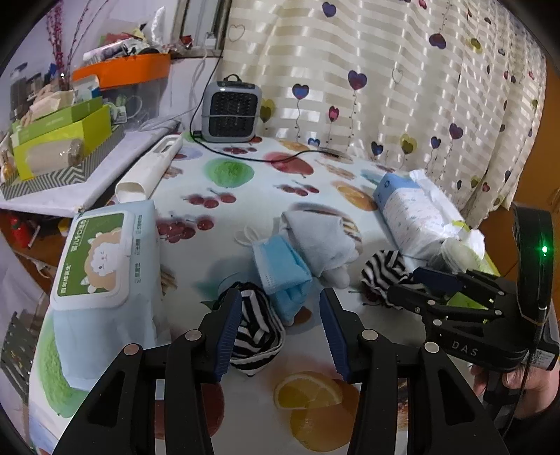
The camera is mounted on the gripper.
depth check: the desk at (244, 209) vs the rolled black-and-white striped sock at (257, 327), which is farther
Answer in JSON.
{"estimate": "desk"}
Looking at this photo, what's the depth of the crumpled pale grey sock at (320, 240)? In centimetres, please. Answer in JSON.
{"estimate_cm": 19.7}
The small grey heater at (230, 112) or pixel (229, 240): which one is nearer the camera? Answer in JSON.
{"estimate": "pixel (229, 240)"}
